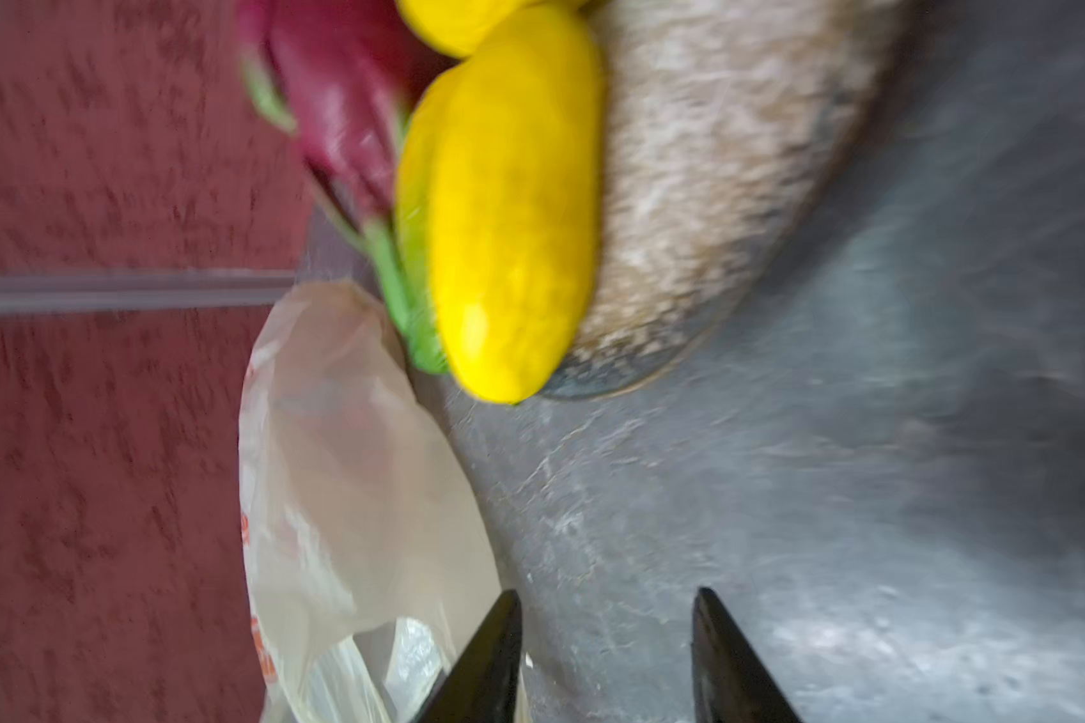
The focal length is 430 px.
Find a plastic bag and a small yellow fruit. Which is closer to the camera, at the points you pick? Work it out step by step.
Plastic bag: pixel (371, 571), depth ≈ 24.7 cm
Small yellow fruit: pixel (516, 153), depth ≈ 12.9 cm
Depths: 12.9 < 24.7
Answer: small yellow fruit
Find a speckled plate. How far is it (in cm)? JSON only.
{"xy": [742, 84], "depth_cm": 11.4}
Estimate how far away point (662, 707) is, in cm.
19.0
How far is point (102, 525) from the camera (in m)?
0.544
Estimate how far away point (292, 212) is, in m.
0.588
